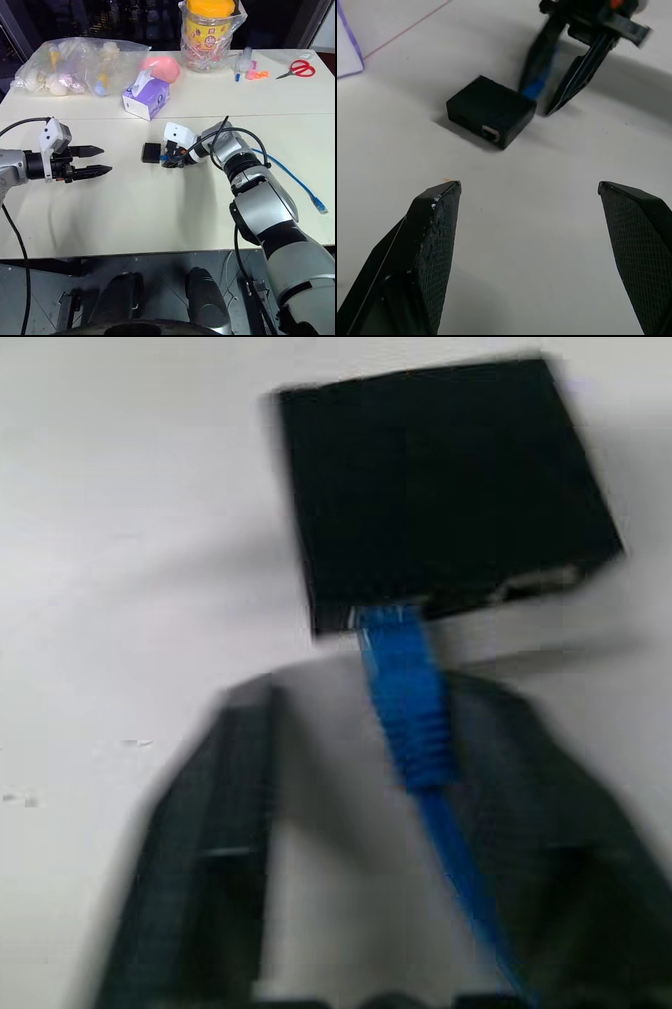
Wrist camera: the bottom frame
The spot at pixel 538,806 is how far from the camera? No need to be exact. Approximately 7 cm.
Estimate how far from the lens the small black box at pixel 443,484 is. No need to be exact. Approximately 9 cm.
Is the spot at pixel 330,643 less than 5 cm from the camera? No.
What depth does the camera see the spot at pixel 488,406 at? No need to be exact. Approximately 9 cm.
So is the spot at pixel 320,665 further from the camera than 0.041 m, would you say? Yes.
